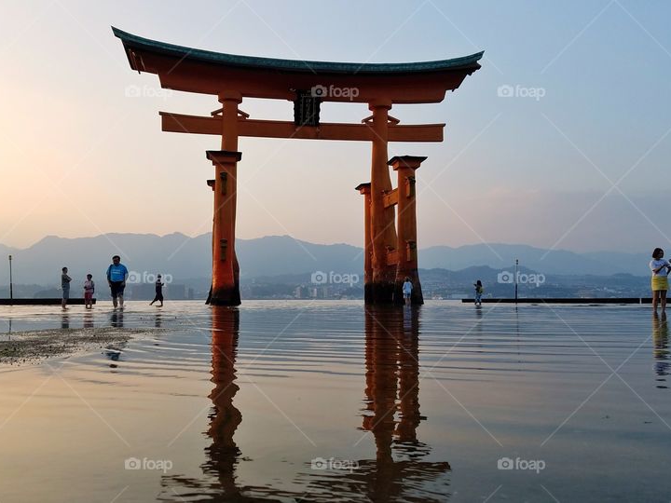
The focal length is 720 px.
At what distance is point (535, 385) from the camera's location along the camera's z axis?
3.74m

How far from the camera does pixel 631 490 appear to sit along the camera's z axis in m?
1.75

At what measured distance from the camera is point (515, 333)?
343 inches

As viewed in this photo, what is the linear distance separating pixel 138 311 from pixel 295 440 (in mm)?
16198

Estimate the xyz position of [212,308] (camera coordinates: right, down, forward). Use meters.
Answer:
(-3.57, 1.67, 20.91)

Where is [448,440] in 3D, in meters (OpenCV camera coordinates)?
(0.37, 0.61, 2.35)

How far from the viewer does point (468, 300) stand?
39231 mm

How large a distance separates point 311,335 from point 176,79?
18.6 meters

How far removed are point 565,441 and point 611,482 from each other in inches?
20.0

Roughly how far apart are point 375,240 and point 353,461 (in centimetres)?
2463

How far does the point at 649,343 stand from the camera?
6.84 metres

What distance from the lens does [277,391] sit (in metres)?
3.48

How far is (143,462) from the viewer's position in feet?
6.64

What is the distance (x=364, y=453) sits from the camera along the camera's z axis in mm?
2159

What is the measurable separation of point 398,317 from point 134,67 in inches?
574

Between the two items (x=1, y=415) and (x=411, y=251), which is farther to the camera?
(x=411, y=251)

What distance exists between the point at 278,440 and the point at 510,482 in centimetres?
81

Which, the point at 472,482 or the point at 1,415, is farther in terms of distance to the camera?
the point at 1,415

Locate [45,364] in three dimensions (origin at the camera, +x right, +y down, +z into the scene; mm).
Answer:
(-1911, 745, 4702)

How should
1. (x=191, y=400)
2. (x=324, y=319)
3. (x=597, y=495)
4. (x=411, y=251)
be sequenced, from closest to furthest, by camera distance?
(x=597, y=495)
(x=191, y=400)
(x=324, y=319)
(x=411, y=251)

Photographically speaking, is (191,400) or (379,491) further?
(191,400)

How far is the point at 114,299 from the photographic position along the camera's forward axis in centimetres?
1957

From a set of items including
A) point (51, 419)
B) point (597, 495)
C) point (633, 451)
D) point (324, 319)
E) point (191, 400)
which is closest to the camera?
point (597, 495)
